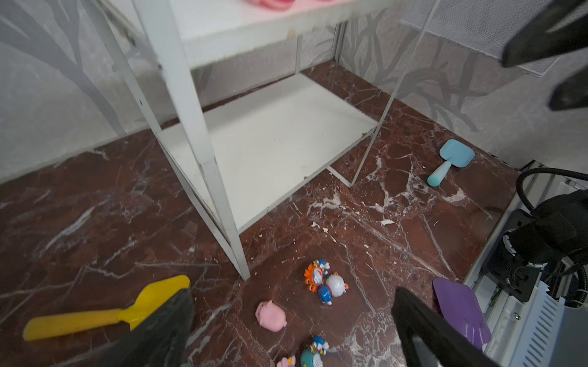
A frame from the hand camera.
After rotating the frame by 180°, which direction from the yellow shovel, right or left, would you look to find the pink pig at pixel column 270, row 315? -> left
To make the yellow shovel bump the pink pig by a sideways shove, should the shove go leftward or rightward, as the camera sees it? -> rightward
